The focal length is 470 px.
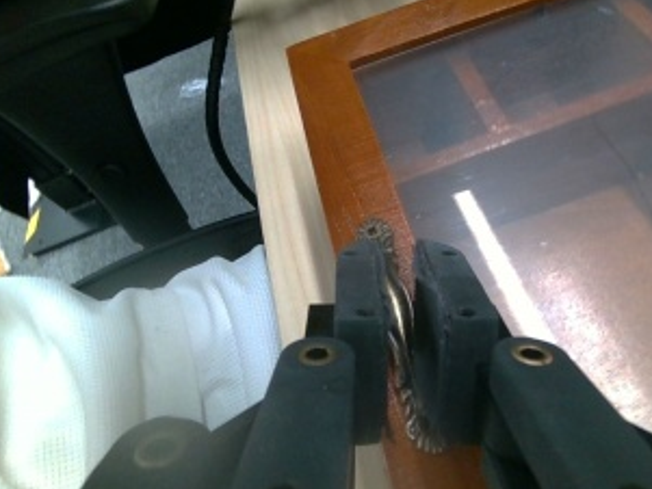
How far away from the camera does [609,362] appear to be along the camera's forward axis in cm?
13.1

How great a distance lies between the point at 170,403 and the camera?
0.921 ft

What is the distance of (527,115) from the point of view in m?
0.185

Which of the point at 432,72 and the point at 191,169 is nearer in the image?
the point at 432,72

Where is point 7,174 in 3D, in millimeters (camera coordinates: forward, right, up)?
(1182, -767, 170)

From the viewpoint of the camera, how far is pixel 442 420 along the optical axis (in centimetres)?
8.3

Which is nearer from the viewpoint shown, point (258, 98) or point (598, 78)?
point (598, 78)

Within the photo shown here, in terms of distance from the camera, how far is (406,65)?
0.208 metres

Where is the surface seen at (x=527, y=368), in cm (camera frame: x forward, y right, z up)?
(6.8, 3.0, -1.9)

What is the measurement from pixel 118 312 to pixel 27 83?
170mm

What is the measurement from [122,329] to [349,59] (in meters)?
0.214

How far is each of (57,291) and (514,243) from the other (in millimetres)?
283

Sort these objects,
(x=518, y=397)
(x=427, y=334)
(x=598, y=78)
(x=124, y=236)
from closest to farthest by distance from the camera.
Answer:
(x=518, y=397) → (x=427, y=334) → (x=598, y=78) → (x=124, y=236)

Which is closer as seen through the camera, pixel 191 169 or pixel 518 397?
pixel 518 397

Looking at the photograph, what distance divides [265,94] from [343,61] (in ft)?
0.372

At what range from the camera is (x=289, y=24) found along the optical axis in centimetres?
34.0

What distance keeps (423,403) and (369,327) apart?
24 millimetres

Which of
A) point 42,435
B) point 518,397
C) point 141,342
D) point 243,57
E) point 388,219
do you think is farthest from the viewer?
point 243,57

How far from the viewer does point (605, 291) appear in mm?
148

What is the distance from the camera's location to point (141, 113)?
1621 mm

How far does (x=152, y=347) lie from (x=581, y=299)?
0.249m

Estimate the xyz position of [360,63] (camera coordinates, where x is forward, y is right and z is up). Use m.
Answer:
(0.209, 0.016, 0.080)

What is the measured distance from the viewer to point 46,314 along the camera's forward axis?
29.3 centimetres
